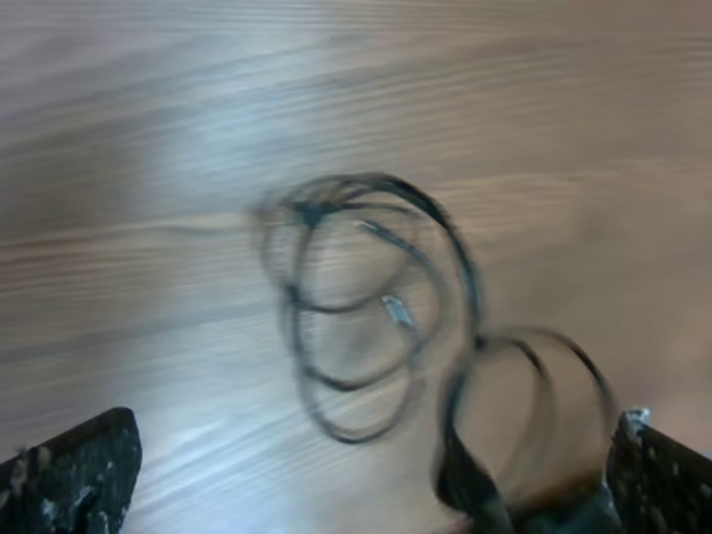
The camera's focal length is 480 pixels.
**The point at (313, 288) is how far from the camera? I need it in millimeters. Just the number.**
395

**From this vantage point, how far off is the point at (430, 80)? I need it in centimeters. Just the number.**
39.4

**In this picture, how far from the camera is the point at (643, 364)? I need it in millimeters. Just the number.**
565

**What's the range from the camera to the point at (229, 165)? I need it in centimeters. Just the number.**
35.3

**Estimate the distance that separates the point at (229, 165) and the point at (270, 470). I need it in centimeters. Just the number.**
25.7

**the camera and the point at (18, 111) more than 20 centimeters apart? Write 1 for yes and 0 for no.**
1

